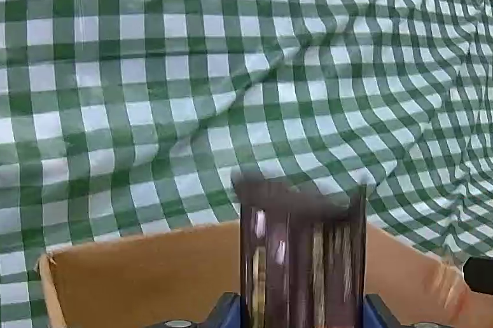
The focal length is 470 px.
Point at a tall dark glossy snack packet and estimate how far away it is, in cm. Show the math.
Position in the image: (301, 313)
Edge pixels: (241, 306), (363, 304)
Size in the image = sqrt((363 - 241)^2 + (306 - 304)^2) = 122 px
Actual size ≈ 3.4 cm
Distance = focal length * actual size / size in the image = 470 * 3.4 / 122 = 13.1 cm
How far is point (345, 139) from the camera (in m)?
0.748
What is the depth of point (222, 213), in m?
0.607
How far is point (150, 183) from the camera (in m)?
0.593
